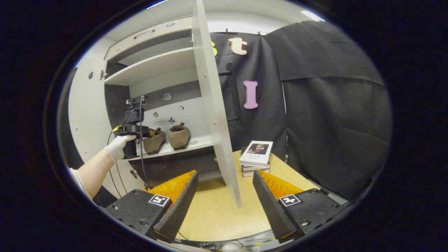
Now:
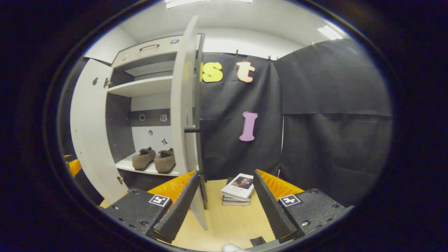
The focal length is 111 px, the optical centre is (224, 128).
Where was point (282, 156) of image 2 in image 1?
[288, 122]
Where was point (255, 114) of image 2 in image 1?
[255, 83]
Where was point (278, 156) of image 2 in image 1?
[284, 121]
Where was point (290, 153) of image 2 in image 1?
[295, 118]
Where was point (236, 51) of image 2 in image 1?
[226, 30]
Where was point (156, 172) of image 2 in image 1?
[172, 150]
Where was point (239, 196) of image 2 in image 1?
[259, 162]
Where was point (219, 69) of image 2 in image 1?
[213, 46]
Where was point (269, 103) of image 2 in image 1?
[266, 72]
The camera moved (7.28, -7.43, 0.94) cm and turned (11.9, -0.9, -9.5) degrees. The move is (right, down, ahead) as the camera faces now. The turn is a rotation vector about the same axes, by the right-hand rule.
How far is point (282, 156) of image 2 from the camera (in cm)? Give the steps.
Same point in image 1: (288, 122)
Lens distortion: too large to triangulate
Depth by eye ≈ 98.5 cm
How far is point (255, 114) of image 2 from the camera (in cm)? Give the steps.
Same point in image 1: (255, 83)
Lens distortion: too large to triangulate
Depth by eye ≈ 98.2 cm
